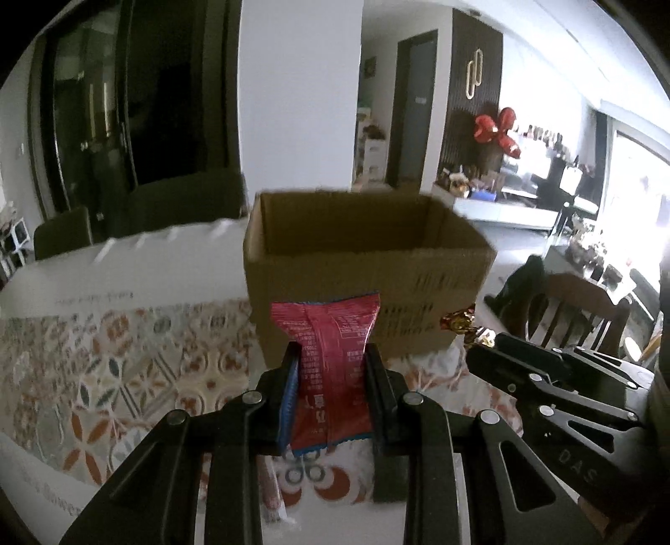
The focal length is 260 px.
Between the spot at (359, 134) and the spot at (534, 209), the one that comes first in depth is the spot at (534, 209).
The depth at the spot at (331, 65) is 0.9 metres.
The distance between the lens and the spot at (550, 232) is 2.5 metres.
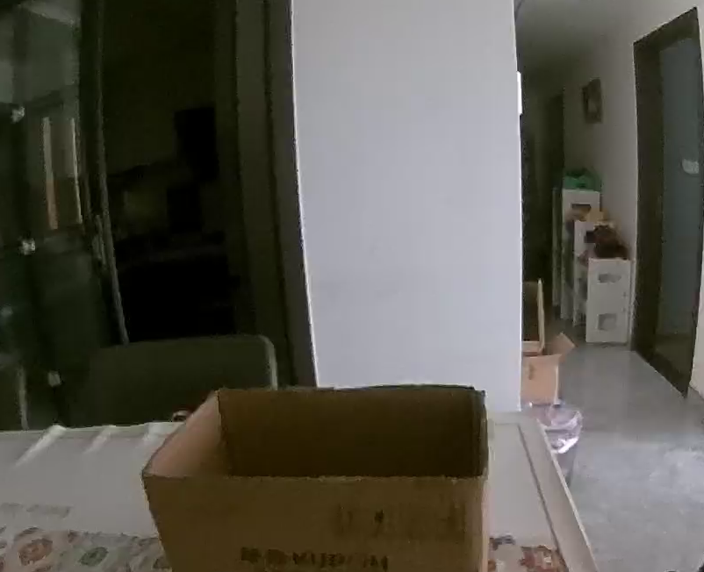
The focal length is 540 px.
Between the spot at (63, 225) and the spot at (597, 70), the one that comes first in depth is the spot at (63, 225).
The depth at the spot at (419, 548) is 0.3 metres.
The distance between the lens and the spot at (609, 181) is 3.7 metres.
